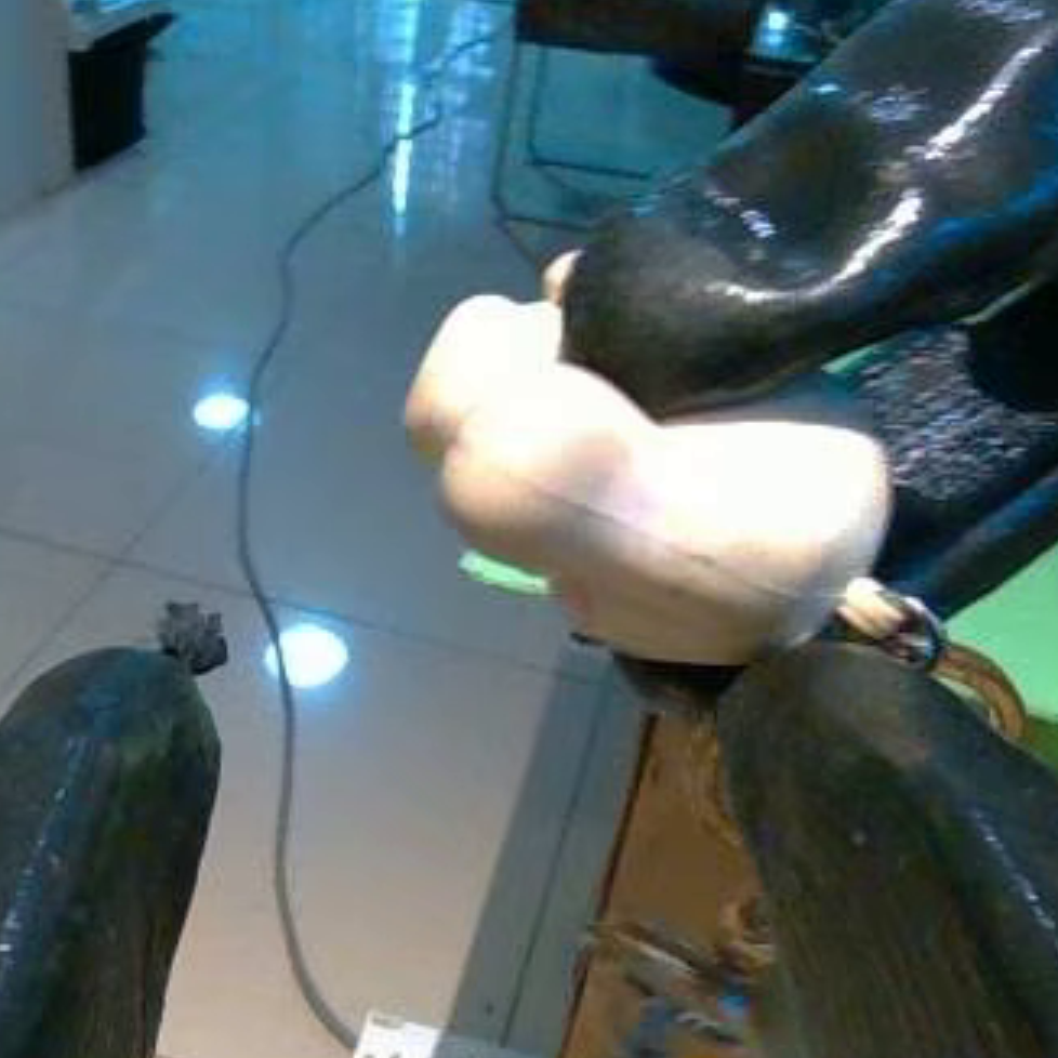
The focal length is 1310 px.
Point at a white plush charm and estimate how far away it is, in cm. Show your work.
Pixel: (696, 540)
Endpoints: (409, 402), (846, 586)
Span in the image = √((846 − 409)² + (586 − 402)²) = 474 px
Real span ≈ 3.4 cm
Distance = focal length × real span / span in the image = 1310 × 3.4 / 474 = 9.4 cm
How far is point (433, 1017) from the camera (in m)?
0.975
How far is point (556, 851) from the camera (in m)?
1.105
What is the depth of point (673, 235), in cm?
9.3
